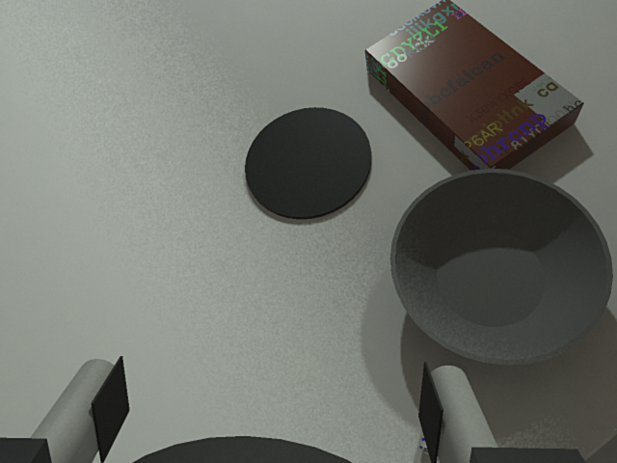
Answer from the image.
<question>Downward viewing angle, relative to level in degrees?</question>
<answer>63</answer>
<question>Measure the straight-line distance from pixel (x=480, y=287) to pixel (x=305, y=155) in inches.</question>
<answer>6.5</answer>
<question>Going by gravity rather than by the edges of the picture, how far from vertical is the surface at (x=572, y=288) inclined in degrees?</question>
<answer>43</answer>
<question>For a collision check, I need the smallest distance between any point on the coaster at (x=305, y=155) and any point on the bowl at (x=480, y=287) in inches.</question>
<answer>2.2</answer>
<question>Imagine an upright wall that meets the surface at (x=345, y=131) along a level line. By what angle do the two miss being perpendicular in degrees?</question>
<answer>0</answer>
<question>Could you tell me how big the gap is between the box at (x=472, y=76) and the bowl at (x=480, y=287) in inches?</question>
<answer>0.4</answer>
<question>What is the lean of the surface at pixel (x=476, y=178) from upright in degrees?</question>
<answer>25</answer>
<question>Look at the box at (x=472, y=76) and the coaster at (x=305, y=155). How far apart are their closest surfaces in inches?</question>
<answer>1.5</answer>
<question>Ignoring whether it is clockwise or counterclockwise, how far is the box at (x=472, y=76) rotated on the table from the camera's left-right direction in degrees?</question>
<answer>57</answer>
